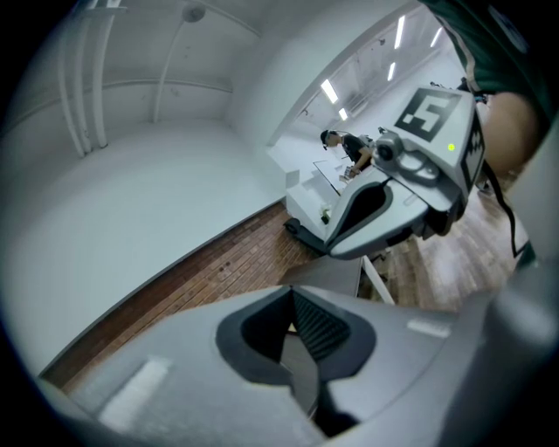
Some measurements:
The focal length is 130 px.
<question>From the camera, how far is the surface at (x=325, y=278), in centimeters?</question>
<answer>Around 73.9 cm.</answer>
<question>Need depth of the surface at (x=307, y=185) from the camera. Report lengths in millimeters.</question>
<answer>Around 2188 mm.</answer>
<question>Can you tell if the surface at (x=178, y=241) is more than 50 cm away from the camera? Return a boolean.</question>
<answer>True</answer>
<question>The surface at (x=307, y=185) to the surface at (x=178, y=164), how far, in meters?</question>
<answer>Around 1.828 m.</answer>
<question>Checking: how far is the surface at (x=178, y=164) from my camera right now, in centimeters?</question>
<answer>Around 96.9 cm.</answer>
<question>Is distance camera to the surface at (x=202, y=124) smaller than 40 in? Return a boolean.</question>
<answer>False</answer>
